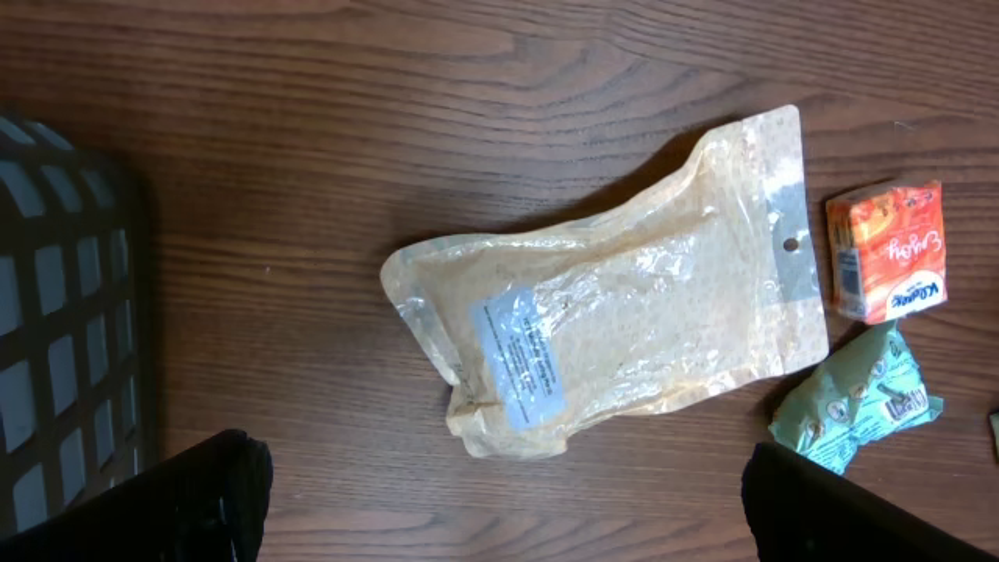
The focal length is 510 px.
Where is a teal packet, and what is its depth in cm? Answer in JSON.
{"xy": [862, 398], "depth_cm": 29.5}
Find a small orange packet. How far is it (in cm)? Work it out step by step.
Location: (885, 217)
Edges: (882, 185), (893, 318)
Size in the image = √((893 - 882)² + (318 - 185)²) = 133 px
Real size ≈ 7.6 cm
Depth = focal length · real size / size in the image = 510 · 7.6 / 133 = 29.1 cm
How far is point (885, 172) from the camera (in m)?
0.301
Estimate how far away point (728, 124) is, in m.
0.262
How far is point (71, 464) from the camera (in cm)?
18.5
